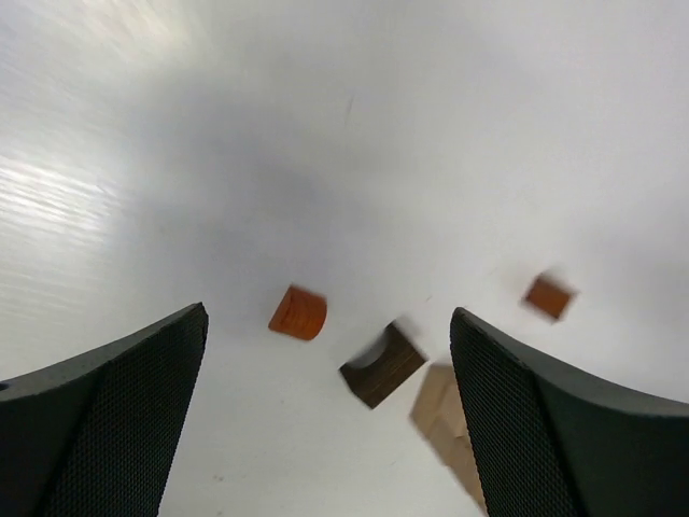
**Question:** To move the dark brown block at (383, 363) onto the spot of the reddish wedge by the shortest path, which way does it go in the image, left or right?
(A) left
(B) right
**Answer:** B

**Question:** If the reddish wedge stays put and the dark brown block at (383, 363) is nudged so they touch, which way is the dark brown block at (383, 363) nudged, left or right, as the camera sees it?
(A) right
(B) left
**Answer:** A

